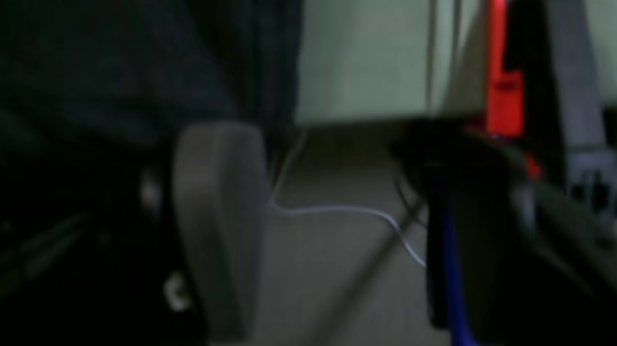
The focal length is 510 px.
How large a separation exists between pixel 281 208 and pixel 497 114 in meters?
0.775

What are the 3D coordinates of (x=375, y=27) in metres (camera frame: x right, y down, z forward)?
(0.023, -0.049, 0.176)

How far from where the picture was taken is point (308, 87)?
18.1cm

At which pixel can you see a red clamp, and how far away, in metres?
(515, 45), 0.163 metres

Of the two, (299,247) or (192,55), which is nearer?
(192,55)

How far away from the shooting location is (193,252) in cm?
8.5

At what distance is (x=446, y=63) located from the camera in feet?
0.582

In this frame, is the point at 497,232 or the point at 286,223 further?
the point at 286,223

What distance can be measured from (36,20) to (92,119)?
33 millimetres

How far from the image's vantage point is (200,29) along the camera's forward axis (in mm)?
169

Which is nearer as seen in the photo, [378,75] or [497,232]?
[497,232]

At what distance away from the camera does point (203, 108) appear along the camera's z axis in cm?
17.4

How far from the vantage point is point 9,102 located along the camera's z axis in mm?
171

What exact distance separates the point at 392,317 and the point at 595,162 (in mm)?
875

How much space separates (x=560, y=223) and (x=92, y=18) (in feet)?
0.497

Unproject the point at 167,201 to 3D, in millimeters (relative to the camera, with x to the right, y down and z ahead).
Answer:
(-22, 5, 84)

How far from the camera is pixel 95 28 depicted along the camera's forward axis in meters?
0.169

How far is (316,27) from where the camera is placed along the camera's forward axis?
177mm
